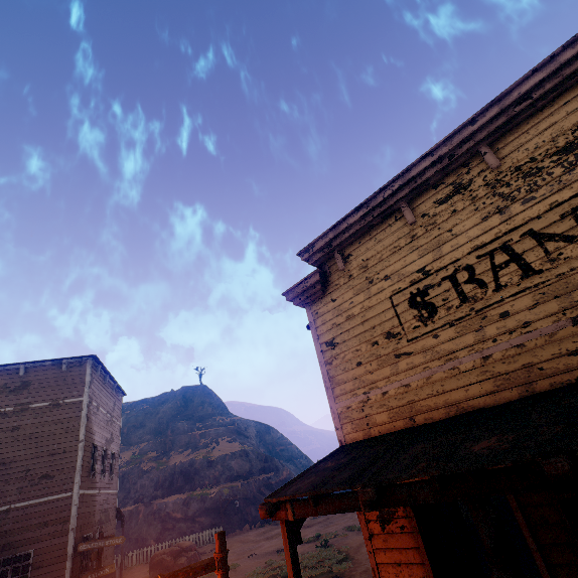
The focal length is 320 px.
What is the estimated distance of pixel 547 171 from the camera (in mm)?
5172

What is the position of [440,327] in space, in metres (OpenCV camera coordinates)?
(2.78, 0.71, 5.88)

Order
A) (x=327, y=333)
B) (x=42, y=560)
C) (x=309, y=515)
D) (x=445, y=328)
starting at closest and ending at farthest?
(x=309, y=515), (x=445, y=328), (x=327, y=333), (x=42, y=560)

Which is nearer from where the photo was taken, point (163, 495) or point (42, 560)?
point (42, 560)

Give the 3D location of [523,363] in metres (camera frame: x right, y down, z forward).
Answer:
(3.58, 1.13, 4.89)

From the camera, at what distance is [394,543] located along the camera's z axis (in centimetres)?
570

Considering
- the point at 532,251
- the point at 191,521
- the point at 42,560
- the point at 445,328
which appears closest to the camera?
the point at 532,251

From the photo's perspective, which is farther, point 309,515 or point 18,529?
point 18,529

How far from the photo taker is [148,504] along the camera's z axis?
30199 mm

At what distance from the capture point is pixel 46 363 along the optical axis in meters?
16.5

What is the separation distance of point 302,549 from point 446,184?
20560 mm

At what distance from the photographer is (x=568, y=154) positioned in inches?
197

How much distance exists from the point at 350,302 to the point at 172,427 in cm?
5182

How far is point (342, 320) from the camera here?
7503 millimetres

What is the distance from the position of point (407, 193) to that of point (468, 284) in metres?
2.32

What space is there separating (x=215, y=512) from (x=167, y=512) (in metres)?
4.25

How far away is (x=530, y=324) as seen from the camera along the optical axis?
4932 millimetres

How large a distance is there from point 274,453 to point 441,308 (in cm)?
5471

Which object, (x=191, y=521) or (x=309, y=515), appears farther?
(x=191, y=521)

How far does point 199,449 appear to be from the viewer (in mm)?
40913

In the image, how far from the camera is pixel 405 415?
601 cm

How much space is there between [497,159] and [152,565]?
25.8 metres

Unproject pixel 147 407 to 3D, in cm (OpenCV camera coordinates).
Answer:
(-2483, 2080, 5723)
